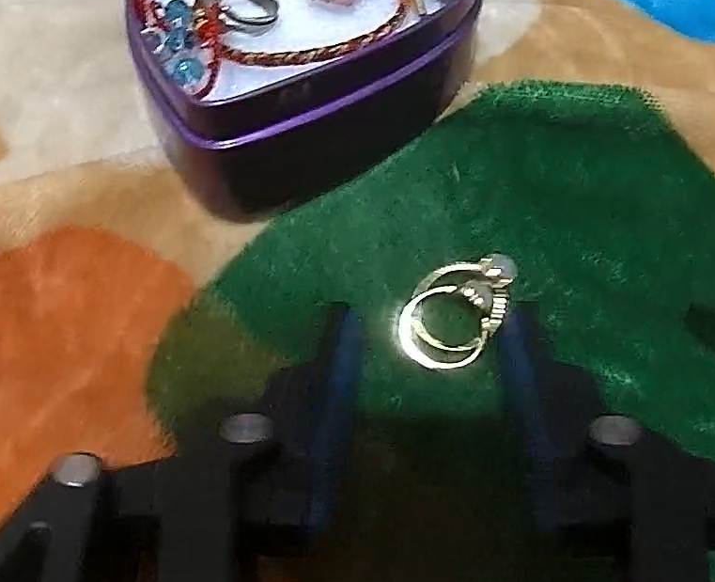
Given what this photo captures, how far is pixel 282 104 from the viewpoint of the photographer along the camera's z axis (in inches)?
4.34

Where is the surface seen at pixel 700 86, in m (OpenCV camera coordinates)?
(0.109, -0.061, 0.151)

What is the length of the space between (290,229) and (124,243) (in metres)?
0.040

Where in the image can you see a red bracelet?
[319, 29]

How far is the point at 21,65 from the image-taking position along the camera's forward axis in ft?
0.479

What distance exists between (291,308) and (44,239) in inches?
2.47

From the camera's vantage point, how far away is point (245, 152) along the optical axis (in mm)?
115

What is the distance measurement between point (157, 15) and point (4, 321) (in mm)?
83

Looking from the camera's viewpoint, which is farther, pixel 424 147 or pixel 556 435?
pixel 424 147

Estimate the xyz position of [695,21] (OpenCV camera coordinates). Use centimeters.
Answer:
(12.4, -9.5, 16.8)

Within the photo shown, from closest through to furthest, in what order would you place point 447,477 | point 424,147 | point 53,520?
point 53,520 < point 447,477 < point 424,147

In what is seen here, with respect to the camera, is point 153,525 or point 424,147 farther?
point 424,147

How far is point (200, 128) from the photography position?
0.362 feet

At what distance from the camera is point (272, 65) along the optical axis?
0.128 metres

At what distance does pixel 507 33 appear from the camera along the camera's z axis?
0.162 m

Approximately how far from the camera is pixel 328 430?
0.088m

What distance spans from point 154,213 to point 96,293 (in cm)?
2.4

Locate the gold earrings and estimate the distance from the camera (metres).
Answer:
[453,313], 0.126 metres

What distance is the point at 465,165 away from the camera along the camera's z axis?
0.457 ft
